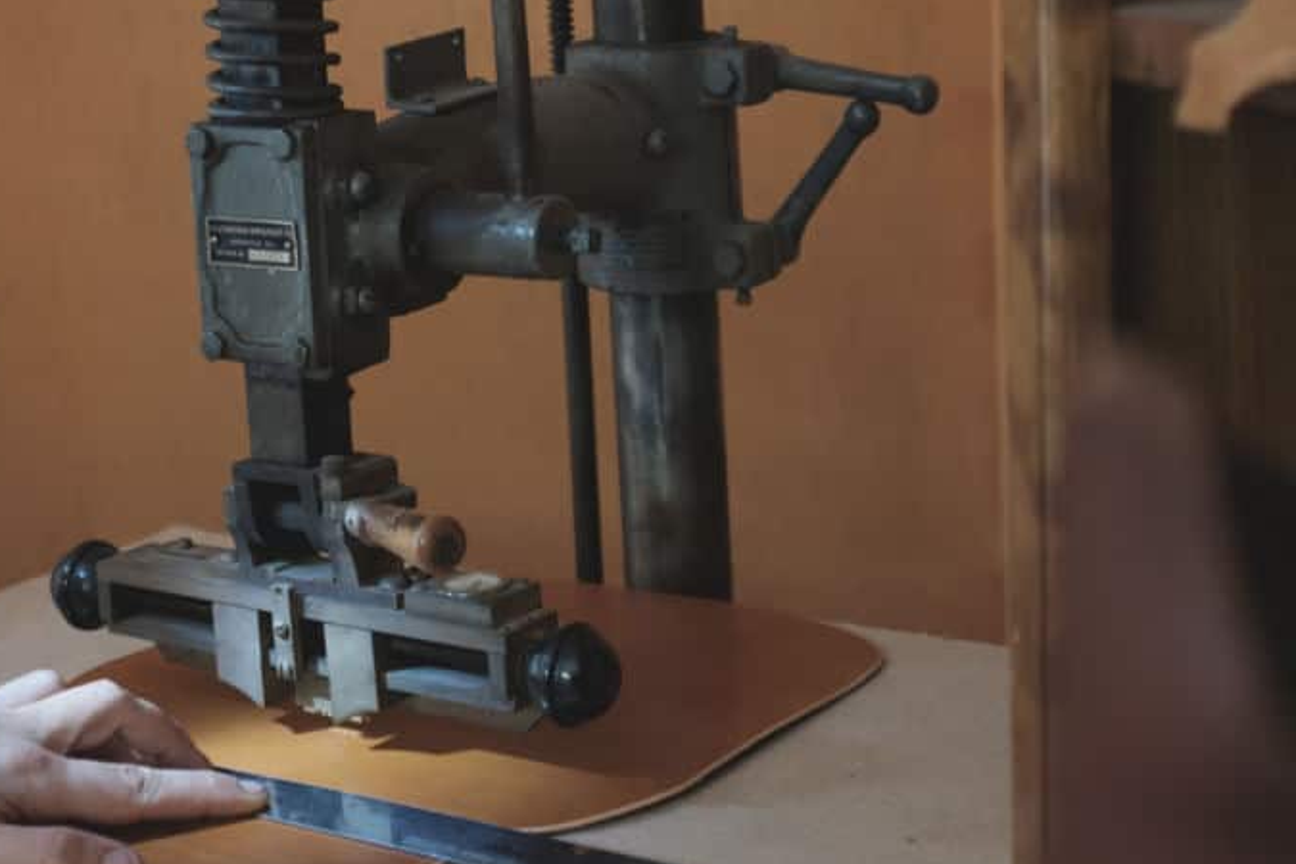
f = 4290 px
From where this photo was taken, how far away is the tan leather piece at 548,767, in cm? 152 cm.
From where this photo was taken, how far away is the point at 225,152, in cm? 154 cm.
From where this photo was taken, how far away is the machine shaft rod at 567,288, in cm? 169 cm.
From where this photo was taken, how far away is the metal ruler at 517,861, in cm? 144 cm.
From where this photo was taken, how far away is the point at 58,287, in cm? 220 cm.
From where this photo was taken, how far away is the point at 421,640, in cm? 152 cm.
